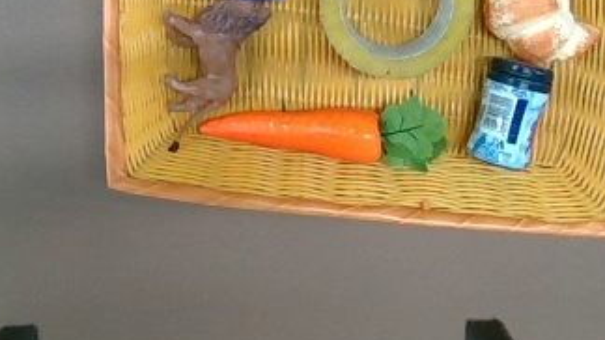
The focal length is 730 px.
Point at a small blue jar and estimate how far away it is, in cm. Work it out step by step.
Position in the image: (516, 90)
Endpoints: (496, 163), (523, 64)
Size in the image = √((523 − 496)² + (163 − 64)²) = 103 px
Physical size ≈ 7.7 cm
Depth = focal length × physical size / size in the image = 730 × 7.7 / 103 = 54.6 cm
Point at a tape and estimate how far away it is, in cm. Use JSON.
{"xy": [408, 58], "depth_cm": 53.1}
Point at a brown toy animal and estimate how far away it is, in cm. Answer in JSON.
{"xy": [221, 28], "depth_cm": 54.7}
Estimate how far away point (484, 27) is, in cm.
57.1
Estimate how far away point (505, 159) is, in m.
0.538
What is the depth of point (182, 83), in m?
0.558
